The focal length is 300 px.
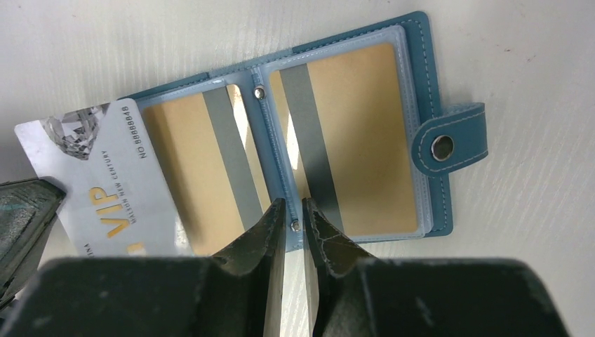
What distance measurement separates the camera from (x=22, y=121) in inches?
7.39

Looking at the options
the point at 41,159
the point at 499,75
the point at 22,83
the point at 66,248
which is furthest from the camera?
the point at 66,248

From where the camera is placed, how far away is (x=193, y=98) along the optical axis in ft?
0.480

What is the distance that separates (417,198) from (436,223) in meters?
0.021

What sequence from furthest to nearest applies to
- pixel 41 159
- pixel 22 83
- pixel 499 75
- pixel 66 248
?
pixel 66 248 > pixel 22 83 > pixel 41 159 > pixel 499 75

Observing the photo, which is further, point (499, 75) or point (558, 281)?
point (558, 281)

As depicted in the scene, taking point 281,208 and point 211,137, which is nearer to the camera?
point 281,208

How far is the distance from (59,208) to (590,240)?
258mm

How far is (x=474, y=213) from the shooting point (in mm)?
147

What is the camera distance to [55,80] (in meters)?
0.173

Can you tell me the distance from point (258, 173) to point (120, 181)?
0.071 meters

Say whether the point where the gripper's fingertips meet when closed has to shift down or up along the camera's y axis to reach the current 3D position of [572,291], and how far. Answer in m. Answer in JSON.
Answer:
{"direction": "down", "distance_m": 0.043}

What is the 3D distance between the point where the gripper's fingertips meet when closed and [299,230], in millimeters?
18

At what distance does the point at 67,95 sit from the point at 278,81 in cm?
13.1

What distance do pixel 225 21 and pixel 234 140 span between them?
5.6 centimetres

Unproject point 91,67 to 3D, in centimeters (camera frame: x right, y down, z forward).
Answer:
(-11.3, -5.6, 16.6)

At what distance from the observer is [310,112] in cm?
13.5

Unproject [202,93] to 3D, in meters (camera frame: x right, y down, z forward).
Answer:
(-0.045, -0.037, 0.144)

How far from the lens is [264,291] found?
0.067 meters

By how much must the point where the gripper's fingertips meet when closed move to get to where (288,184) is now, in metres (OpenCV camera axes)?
(-0.002, -0.009, 0.001)

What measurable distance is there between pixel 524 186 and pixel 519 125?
0.095 ft

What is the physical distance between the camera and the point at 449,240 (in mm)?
154

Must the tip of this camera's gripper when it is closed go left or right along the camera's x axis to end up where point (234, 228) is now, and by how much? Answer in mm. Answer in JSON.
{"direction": "left", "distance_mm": 32}

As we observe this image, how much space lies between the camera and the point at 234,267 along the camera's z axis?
0.070m

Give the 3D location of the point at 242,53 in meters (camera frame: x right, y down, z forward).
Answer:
(-0.026, -0.056, 0.146)

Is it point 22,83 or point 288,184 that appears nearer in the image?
point 288,184

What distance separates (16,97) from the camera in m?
0.183
